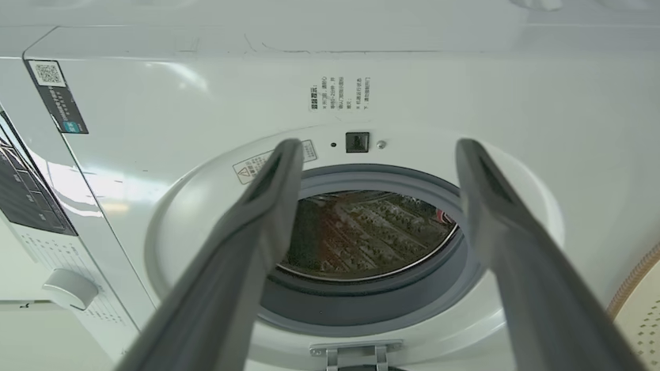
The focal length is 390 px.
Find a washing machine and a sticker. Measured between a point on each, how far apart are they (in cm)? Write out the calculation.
Washing machine: pixel (118, 80), depth ≈ 29.0 cm
Sticker: pixel (44, 68), depth ≈ 28.0 cm
Offset across the image ≈ 5.1 cm
Depth offset = 29.0 − 28.0 = 1.0 cm
Distance = √(offset across the image² + depth offset²) = √(5.1² + 1.0²) = 5.2 cm
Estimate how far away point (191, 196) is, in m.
0.387
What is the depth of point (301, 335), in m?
0.587
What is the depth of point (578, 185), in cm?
40.3
